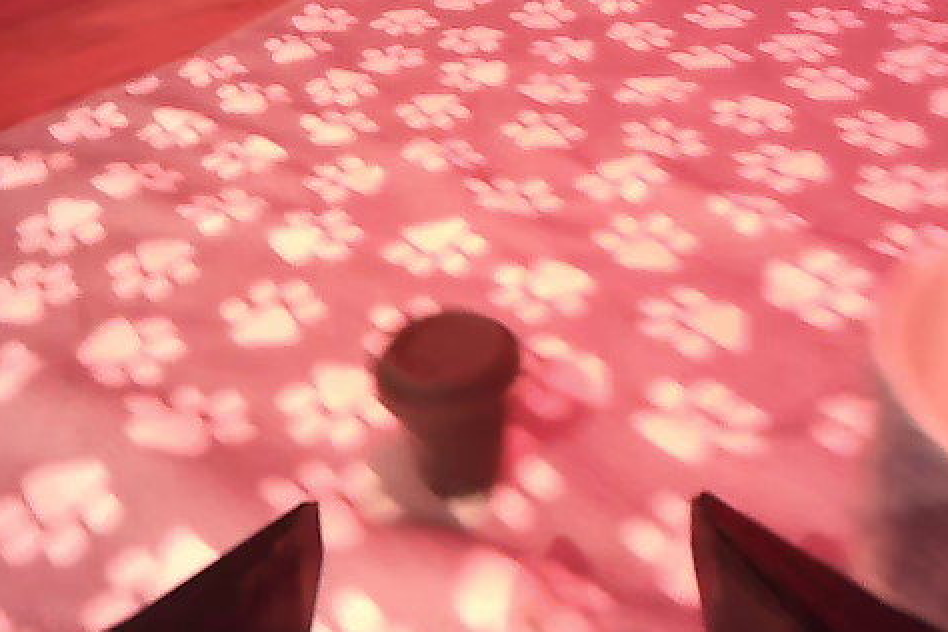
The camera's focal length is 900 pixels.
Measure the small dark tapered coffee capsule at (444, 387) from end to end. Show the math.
Actual size ≈ 4.3 cm
Edges: (426, 480), (459, 311)
Size in the image = √((459 − 426)² + (480 − 311)²) = 172 px
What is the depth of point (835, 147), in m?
0.349
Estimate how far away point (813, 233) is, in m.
0.304
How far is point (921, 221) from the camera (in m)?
0.306
